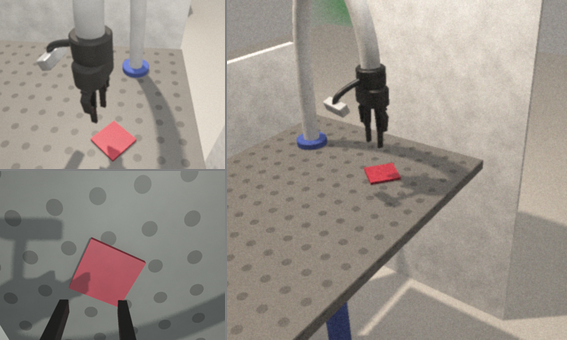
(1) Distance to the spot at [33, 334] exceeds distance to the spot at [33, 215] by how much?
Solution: 72 mm
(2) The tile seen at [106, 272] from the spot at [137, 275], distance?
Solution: 43 mm
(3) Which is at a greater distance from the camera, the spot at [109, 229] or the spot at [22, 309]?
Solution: The spot at [22, 309]
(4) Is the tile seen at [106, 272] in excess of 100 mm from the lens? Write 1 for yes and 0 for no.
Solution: 1
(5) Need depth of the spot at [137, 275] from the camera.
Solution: 233 mm
